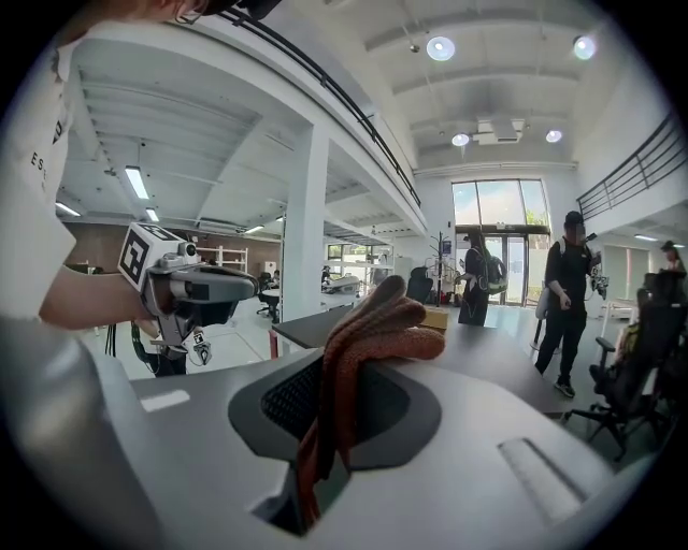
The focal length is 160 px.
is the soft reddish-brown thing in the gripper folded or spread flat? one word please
folded
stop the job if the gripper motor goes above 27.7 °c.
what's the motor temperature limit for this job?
the motor temperature limit is 27.7 °c.
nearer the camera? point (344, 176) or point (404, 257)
point (344, 176)
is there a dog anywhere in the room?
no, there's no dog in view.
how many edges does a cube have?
a cube has 12 edges.
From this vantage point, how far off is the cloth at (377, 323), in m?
0.09
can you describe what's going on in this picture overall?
it's a bright, open indoor workspace with white walls, a high ceiling and railings along an upper level. a gripper is holding a soft reddish-brown item near a dark table, and an arm wearing a device with a black and white marker reaches in from the left. a few people in dark clothes are standing further back near some office chairs.
